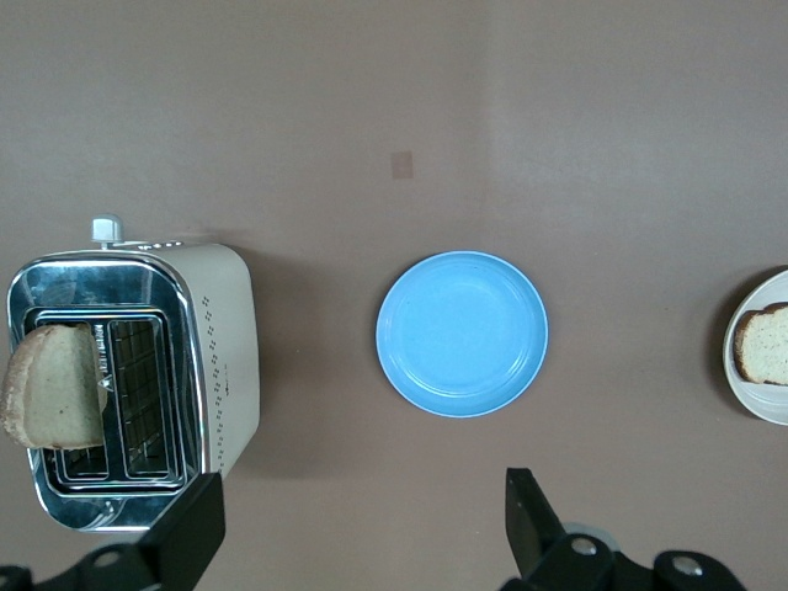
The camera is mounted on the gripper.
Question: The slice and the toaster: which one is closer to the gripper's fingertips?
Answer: The toaster.

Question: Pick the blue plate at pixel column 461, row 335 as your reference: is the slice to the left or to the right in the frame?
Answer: Left.

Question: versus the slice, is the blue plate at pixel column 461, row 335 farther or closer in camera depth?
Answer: Farther.

